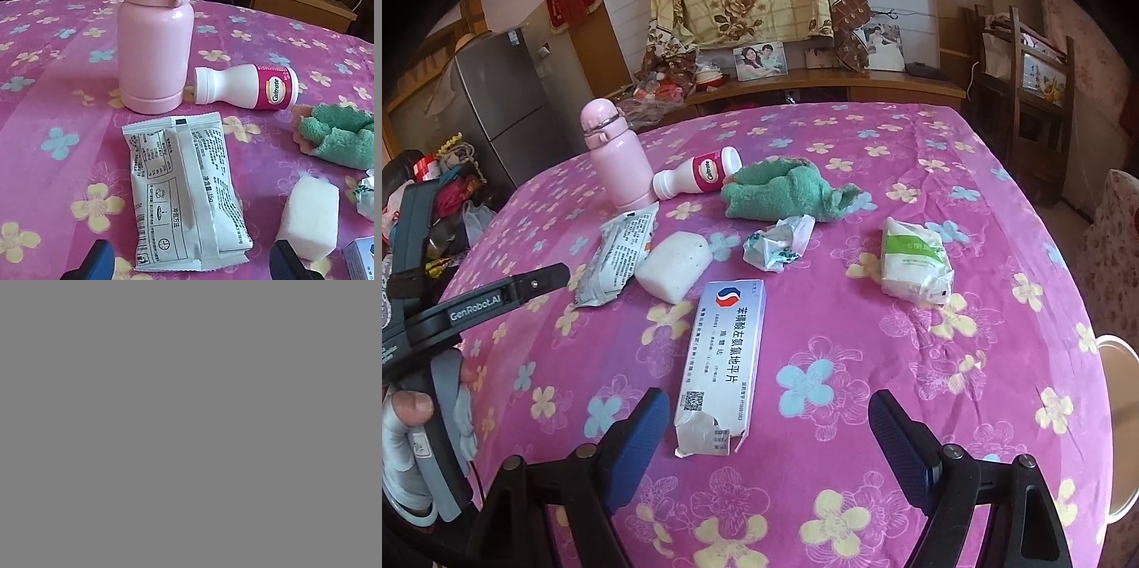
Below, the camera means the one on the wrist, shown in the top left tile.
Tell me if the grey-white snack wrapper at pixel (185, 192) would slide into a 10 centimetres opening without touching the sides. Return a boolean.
true

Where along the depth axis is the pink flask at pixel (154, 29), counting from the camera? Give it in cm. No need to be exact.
The camera is 20 centimetres from the pink flask at pixel (154, 29).

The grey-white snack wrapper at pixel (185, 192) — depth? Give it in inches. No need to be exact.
7 inches or so.

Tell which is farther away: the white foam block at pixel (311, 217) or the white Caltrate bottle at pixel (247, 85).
My answer is the white Caltrate bottle.

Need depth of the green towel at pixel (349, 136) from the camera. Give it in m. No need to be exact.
Around 0.24 metres.

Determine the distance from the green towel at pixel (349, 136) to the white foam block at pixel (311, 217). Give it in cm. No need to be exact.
About 11 centimetres.

